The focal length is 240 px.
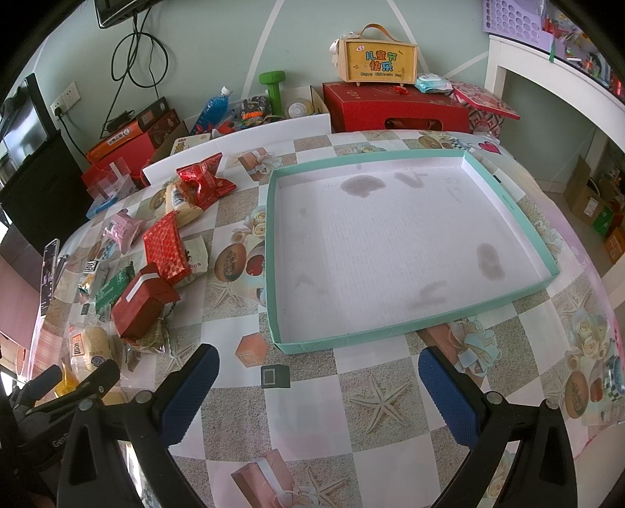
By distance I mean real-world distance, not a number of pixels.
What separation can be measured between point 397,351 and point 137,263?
0.344 meters

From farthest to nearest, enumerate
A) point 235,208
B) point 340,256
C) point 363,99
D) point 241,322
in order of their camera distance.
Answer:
1. point 363,99
2. point 235,208
3. point 340,256
4. point 241,322

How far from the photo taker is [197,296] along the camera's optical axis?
0.769ft

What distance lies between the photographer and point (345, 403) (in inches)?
6.54

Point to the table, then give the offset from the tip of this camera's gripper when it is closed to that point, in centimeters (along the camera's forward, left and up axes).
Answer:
(305, 394), offset (4.4, 1.0, -5.7)

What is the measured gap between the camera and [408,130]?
373 millimetres

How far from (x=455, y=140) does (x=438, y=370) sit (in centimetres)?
43.8

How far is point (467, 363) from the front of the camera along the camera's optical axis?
16.4 centimetres

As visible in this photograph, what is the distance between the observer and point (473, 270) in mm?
205

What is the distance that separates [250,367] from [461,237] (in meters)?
0.250

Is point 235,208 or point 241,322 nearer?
point 241,322

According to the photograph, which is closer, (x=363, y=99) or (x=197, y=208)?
(x=197, y=208)

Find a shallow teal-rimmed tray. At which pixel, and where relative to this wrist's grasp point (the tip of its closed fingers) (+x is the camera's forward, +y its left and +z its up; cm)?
[511, 208], offset (8.8, -24.1, 11.9)

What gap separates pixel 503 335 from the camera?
0.548 ft

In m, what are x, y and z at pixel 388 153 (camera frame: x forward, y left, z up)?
(0.288, -0.098, 0.166)

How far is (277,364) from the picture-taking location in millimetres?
189

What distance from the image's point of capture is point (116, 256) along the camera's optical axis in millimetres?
293

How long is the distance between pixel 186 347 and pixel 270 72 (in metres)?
0.661

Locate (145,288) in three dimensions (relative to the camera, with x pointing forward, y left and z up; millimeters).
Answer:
(186, 162, -12)
